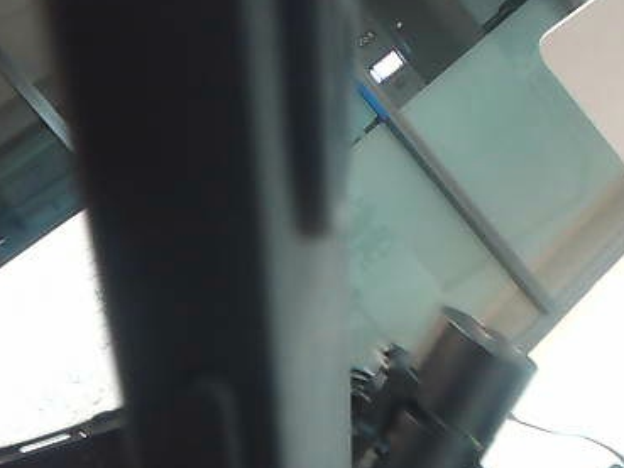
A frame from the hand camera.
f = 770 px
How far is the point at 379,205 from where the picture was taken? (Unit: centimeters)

It's 327 centimeters away.

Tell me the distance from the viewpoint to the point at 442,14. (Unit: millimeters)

The depth is 3402 millimeters.

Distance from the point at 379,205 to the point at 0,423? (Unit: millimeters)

Approximately 1666 millimeters.

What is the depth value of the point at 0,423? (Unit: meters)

Close to 2.30 meters.

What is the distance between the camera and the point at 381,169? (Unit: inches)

Maybe 129 inches.

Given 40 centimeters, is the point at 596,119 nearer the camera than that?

No.

